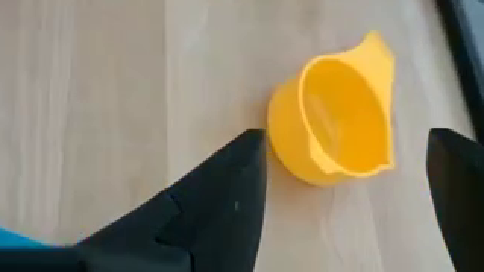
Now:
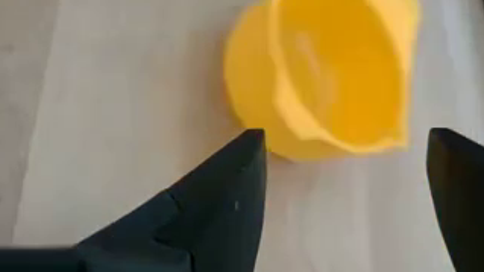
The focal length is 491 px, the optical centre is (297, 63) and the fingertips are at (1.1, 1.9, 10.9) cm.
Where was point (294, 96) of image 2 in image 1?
[318, 146]
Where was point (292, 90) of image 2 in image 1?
[316, 142]
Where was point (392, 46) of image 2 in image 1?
[377, 100]
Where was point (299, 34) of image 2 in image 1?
[314, 101]
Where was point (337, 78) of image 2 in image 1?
[343, 128]
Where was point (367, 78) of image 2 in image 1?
[363, 124]
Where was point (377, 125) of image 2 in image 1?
[372, 156]
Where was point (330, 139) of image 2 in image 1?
[343, 170]
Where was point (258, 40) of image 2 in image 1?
[293, 112]
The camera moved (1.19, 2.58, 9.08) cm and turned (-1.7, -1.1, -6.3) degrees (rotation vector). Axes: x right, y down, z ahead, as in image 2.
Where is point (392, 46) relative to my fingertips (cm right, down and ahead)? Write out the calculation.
Match in image 1: (377, 100)
Lens distortion: small
With the camera's turn undone = (377, 100) rotated by (1.7, 1.1, 6.3) degrees = (383, 95)
Shift in y = 95 - 46 = 49 px
Pixels from centre = 95 - 63 = 32 px
Depth = (focal length × move down - pixels from centre × move ahead) / shift = (491 × 2.58 - 32 × 9.08) / 49 = (1266.78 - 290.56) / 49 = 976.22 / 49 = 19.9 cm
Right of the camera = (x - centre x) × depth / focal length = (392 - 297) × 19.9 / 491 = 3.9 cm
Down from the camera = (y - centre y) × depth / focal length = (46 - 63) × 19.9 / 491 = -0.7 cm
From the fingertips = (right, down, depth) - fingertips = (3.9, -0.7, 19.9) - (1.1, 1.9, 10.9) = (2.8, -2.6, 9.0) cm
Between the fingers? no
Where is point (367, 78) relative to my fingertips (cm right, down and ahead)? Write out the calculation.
Match in image 1: (363, 124)
Lens distortion: small
With the camera's turn undone = (363, 124) rotated by (1.7, 1.1, 6.3) degrees = (366, 117)
Shift in y = 117 - 78 = 39 px
Pixels from centre = 117 - 63 = 54 px
Depth = (focal length × move down - pixels from centre × move ahead) / shift = (491 × 2.58 - 54 × 9.08) / 39 = (1266.78 - 490.32) / 39 = 776.46 / 39 = 19.9 cm
Right of the camera = (x - centre x) × depth / focal length = (367 - 297) × 19.9 / 491 = 2.8 cm
Down from the camera = (y - centre y) × depth / focal length = (78 - 63) × 19.9 / 491 = 0.6 cm
From the fingertips = (right, down, depth) - fingertips = (2.8, 0.6, 19.9) - (1.1, 1.9, 10.9) = (1.7, -1.3, 9.0) cm
Between the fingers? no
